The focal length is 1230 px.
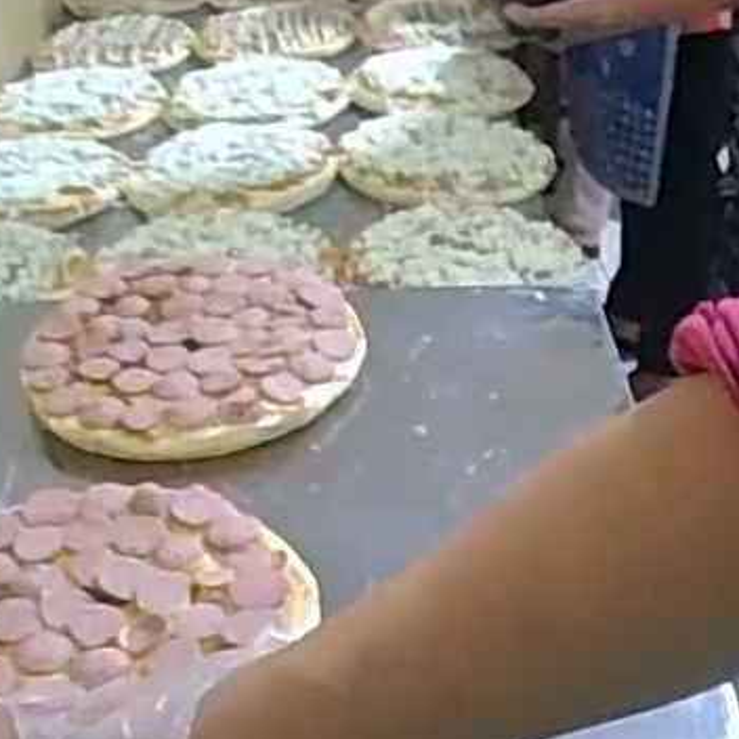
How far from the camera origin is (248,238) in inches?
41.55

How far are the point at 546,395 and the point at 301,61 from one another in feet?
2.834

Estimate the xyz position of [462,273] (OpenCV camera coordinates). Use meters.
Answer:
(0.074, -0.076, 0.985)

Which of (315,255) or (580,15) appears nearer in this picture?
(315,255)

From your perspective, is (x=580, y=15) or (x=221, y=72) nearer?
(x=580, y=15)

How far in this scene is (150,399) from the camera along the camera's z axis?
697mm

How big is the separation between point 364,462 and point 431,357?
4.57 inches

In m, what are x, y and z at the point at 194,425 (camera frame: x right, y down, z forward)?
(-0.097, 0.031, 0.675)

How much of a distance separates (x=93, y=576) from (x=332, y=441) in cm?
17.3

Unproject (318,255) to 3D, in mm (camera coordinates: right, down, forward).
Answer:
(-43, -95, 1031)

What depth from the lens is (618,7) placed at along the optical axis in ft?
4.216

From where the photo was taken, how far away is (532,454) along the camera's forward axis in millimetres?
669

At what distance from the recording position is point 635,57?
1711mm

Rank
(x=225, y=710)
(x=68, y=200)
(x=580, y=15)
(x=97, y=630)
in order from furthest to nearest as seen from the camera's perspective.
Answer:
(x=580, y=15)
(x=68, y=200)
(x=97, y=630)
(x=225, y=710)

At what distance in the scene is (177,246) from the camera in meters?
1.043

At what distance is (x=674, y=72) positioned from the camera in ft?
5.650

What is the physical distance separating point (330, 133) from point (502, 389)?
63.6 cm

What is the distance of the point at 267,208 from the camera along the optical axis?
112.1 cm

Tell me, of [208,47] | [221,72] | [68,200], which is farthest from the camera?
[208,47]

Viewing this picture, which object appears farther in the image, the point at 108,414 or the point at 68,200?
the point at 68,200

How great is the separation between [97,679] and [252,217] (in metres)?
0.635

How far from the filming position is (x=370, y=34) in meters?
1.582

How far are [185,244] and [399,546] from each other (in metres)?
0.509
